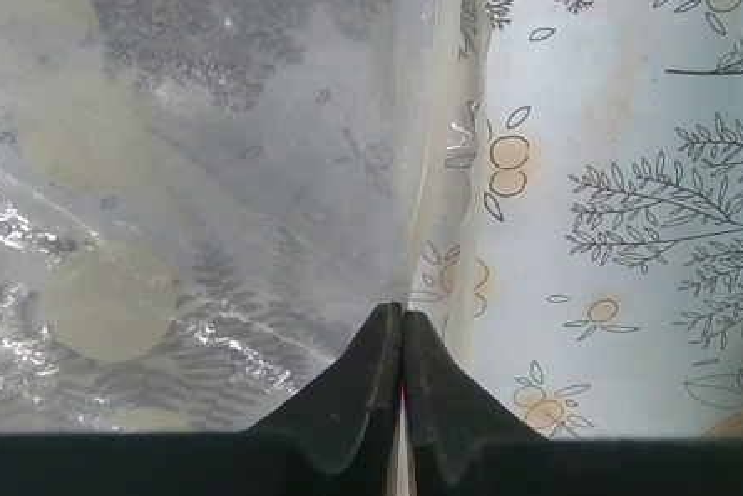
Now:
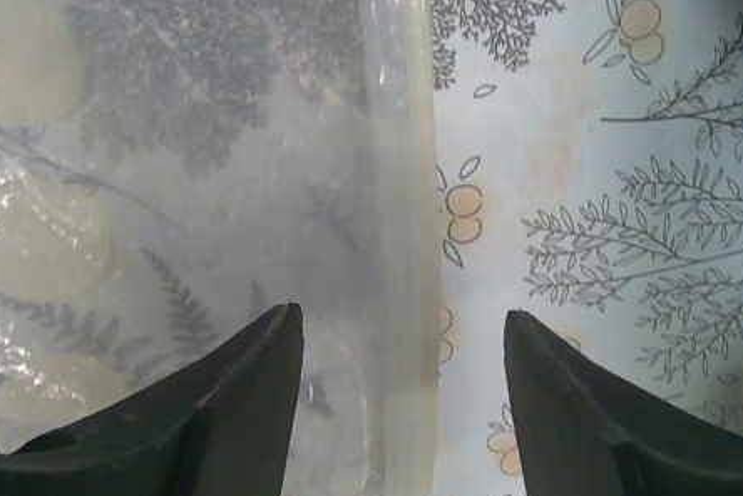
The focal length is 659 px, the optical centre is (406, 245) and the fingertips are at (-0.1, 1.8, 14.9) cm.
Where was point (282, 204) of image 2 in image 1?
[315, 146]
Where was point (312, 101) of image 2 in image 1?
[353, 37]
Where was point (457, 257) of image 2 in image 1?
[498, 210]
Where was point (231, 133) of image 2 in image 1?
[264, 68]
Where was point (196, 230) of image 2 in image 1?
[223, 169]
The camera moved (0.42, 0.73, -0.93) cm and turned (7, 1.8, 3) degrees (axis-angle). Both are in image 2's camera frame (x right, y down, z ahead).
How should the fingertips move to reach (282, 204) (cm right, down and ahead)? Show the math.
In image 1: (315, 146)
Lens distortion: small
With the camera's turn undone = (315, 146) rotated by (-7, -1.8, -3) degrees = (292, 232)
Shift in y = 232 - 204 = 28 px
Pixels from centre = 232 - 245 = -13 px
Depth = (focal length * move down - pixels from centre * move ahead) / shift = (659 * 0.73 - (-13) * (-0.93)) / 28 = (481.07 - 12.09) / 28 = 468.98 / 28 = 16.7 cm
Right of the camera = (x - centre x) * depth / focal length = (282 - 406) * 16.7 / 659 = -3.1 cm
Down from the camera = (y - centre y) * depth / focal length = (204 - 245) * 16.7 / 659 = -1.0 cm
Offset = (right, down, depth) - fingertips = (-3.1, -1.0, 16.7) - (-0.1, 1.8, 14.9) = (-3.0, -2.8, 1.8) cm
Between the fingers? no
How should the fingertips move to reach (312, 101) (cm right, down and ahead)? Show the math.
In image 1: (353, 37)
Lens distortion: small
With the camera's turn undone = (353, 37) rotated by (-7, -1.8, -3) degrees = (326, 126)
Shift in y = 126 - 101 = 25 px
Pixels from centre = 126 - 245 = -119 px
Depth = (focal length * move down - pixels from centre * move ahead) / shift = (659 * 0.73 - (-119) * (-0.93)) / 25 = (481.07 - 110.67) / 25 = 370.4 / 25 = 14.8 cm
Right of the camera = (x - centre x) * depth / focal length = (312 - 406) * 14.8 / 659 = -2.1 cm
Down from the camera = (y - centre y) * depth / focal length = (101 - 245) * 14.8 / 659 = -3.2 cm
Offset = (right, down, depth) - fingertips = (-2.1, -3.2, 14.8) - (-0.1, 1.8, 14.9) = (-2.0, -5.0, -0.1) cm
Between the fingers? no
